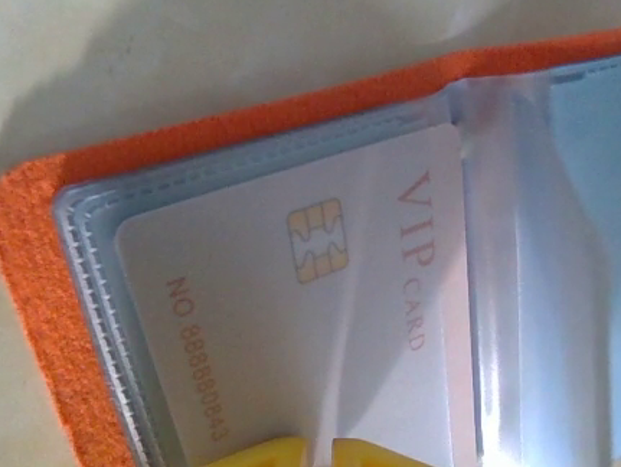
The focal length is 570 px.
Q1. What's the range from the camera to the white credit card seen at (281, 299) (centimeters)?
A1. 8.1 centimetres

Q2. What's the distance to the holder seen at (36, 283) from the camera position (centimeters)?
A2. 7.1 centimetres

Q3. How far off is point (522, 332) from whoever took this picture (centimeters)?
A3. 10.8 centimetres

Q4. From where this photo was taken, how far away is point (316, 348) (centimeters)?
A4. 8.6 centimetres

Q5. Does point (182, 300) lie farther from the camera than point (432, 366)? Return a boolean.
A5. false

